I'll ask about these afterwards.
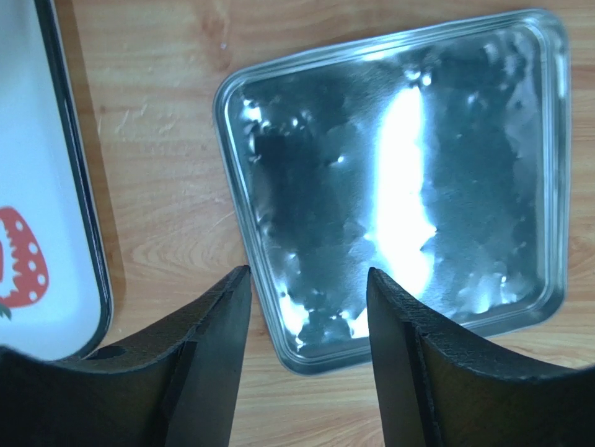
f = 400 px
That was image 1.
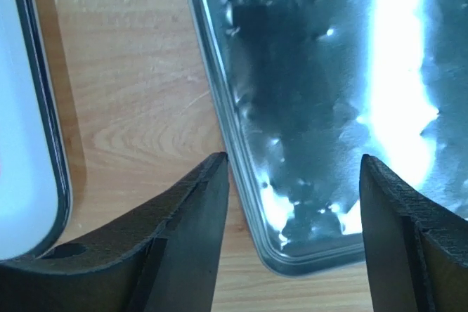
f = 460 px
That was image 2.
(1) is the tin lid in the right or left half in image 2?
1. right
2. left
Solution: 1. right
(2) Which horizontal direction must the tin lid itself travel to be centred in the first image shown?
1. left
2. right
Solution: 1. left
